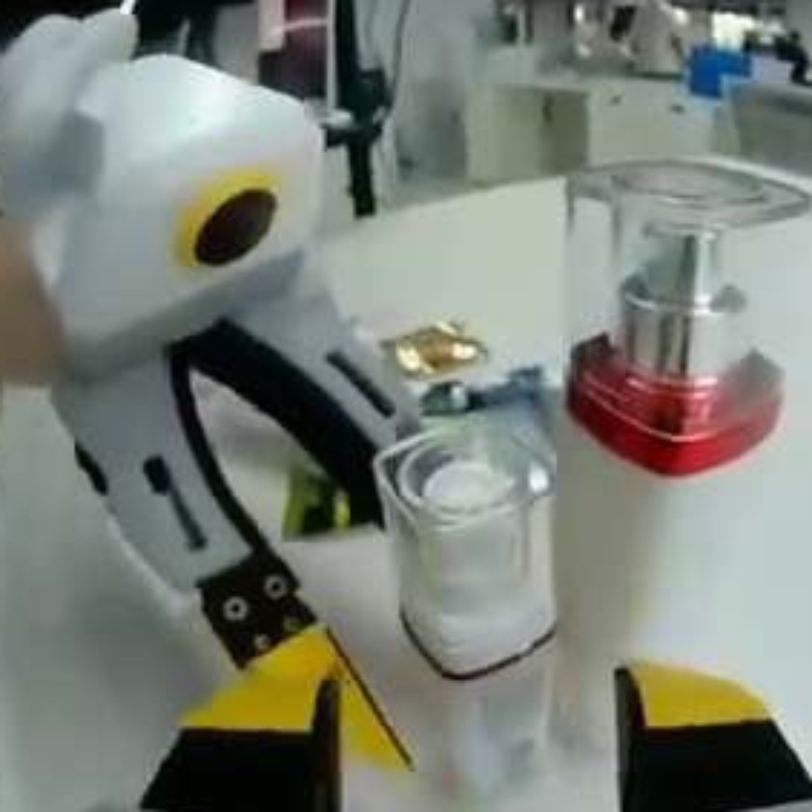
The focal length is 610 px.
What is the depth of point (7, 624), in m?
0.21
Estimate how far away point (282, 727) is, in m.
0.08
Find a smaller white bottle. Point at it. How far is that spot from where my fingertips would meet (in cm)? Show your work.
Where the fingertips would meet: pixel (528, 654), depth ≈ 12.8 cm
Smaller white bottle: pixel (466, 489), depth ≈ 10.5 cm
Ahead = object depth - fingertip depth = 10.5 - 12.8 = -2.3 cm
Right of the fingertips ≈ -1.3 cm
Down from the fingertips ≈ -4.1 cm
Total distance = √(ahead² + right² + down²) = √((-2.3)² + (-1.3)² + (-4.1)²) = 4.9 cm
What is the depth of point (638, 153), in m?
2.70
